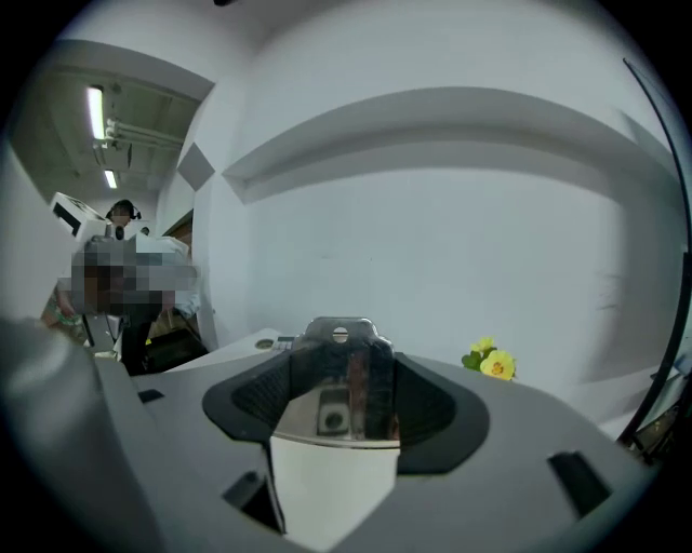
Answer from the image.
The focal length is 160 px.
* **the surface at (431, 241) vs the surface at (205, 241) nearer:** surface at (431, 241)
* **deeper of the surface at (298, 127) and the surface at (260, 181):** surface at (260, 181)
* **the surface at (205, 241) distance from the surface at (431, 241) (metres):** 1.04
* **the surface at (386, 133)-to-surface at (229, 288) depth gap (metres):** 0.36
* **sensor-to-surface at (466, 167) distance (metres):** 0.36
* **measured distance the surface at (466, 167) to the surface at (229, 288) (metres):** 1.18
